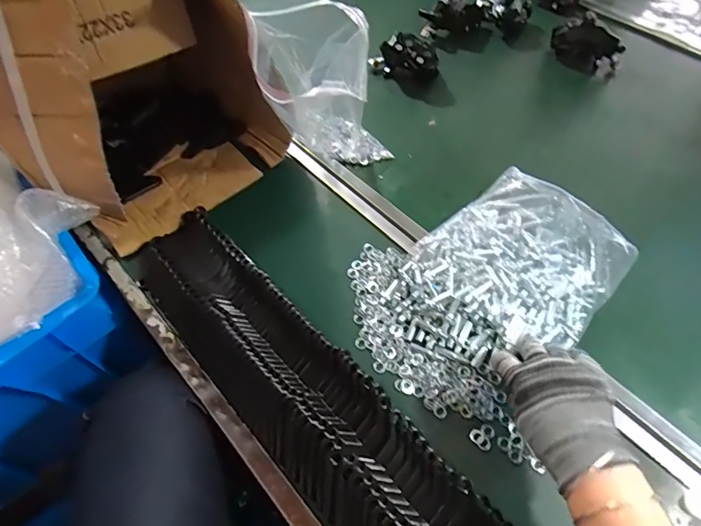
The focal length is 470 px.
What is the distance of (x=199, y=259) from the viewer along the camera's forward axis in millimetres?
543

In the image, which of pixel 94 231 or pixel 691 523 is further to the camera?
pixel 94 231

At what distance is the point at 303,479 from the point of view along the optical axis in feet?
1.412

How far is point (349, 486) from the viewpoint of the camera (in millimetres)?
408

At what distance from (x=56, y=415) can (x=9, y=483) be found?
132 mm

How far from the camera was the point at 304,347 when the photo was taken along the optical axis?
472 mm

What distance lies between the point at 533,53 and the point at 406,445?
2.375ft

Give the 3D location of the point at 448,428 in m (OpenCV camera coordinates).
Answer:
(0.096, 0.163, 0.461)

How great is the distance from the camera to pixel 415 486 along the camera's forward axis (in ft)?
1.339

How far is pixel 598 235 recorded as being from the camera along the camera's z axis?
522 millimetres

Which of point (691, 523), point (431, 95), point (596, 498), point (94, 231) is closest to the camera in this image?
point (596, 498)

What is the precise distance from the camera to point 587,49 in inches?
30.99

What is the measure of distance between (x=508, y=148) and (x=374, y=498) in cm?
52.0

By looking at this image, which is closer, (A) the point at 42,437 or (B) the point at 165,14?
(B) the point at 165,14

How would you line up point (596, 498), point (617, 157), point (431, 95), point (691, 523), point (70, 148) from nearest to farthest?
1. point (596, 498)
2. point (691, 523)
3. point (70, 148)
4. point (617, 157)
5. point (431, 95)

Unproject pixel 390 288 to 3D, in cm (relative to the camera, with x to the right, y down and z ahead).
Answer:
(4.6, 3.0, 54.3)

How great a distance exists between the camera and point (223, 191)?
644mm

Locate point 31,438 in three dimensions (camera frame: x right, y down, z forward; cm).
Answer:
(-41.7, 23.0, 61.0)

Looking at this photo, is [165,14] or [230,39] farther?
[230,39]

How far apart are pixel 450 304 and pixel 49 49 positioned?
486 mm

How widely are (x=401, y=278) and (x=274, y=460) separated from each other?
0.781ft

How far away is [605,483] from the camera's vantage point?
32.7 cm

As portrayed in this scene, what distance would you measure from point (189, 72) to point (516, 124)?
1.642 ft
